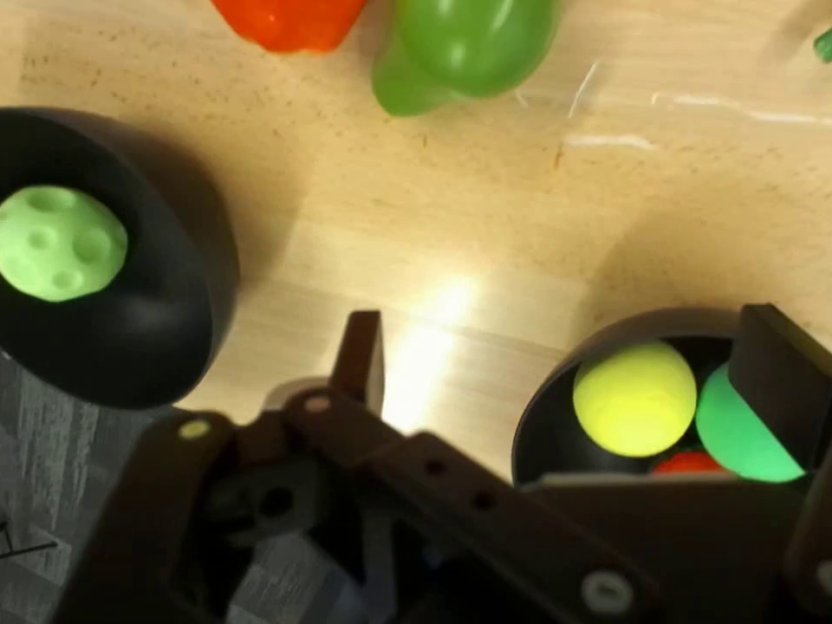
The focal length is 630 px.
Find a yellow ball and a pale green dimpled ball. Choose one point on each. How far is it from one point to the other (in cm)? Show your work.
Yellow ball: pixel (635, 399), depth: about 28.8 cm
Pale green dimpled ball: pixel (56, 244), depth: about 34.7 cm
Difference in the image plane: about 31.1 cm
Depth difference = 34.7 - 28.8 = 5.9 cm
Distance = sqrt(difference in the image plane^2 + depth difference^2) = sqrt(31.1^2 + 5.9^2) = 31.7 cm
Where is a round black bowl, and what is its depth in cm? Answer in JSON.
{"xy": [548, 438], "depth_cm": 33.9}
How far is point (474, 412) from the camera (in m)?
0.390
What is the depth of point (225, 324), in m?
0.333
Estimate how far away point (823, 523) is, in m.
0.079
